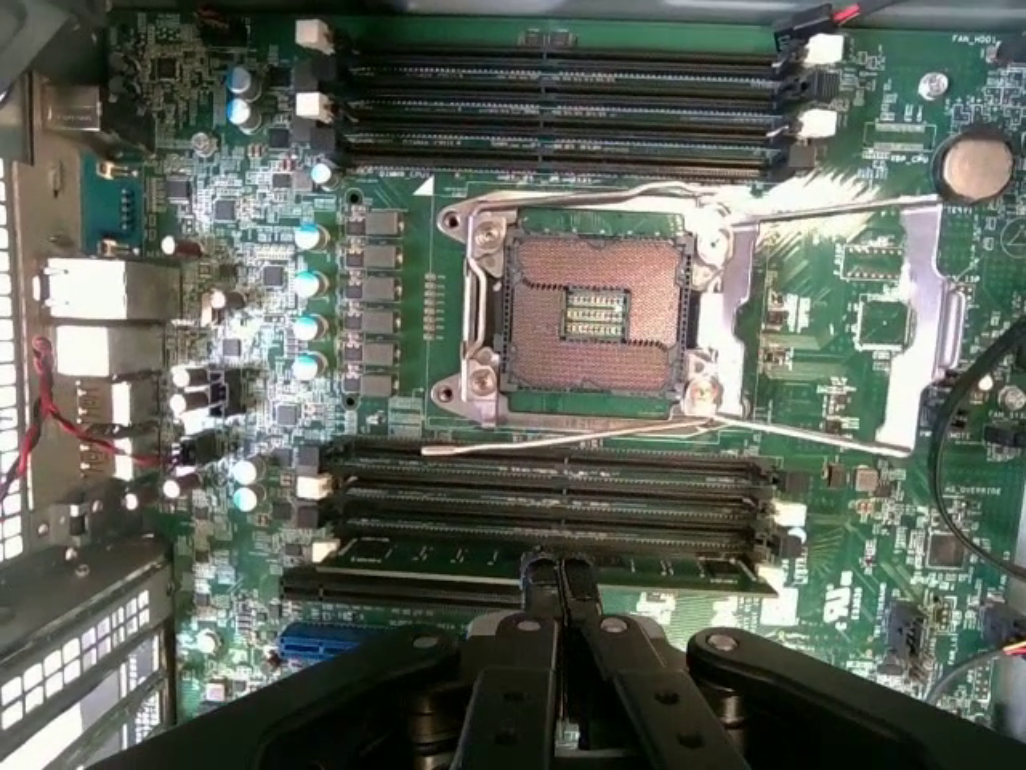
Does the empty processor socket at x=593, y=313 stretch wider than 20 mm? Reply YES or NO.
YES.
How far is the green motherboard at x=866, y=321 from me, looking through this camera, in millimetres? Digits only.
200
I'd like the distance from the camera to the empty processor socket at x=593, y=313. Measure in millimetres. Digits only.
203
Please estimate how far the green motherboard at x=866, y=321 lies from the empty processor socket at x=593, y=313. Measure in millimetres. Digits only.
87
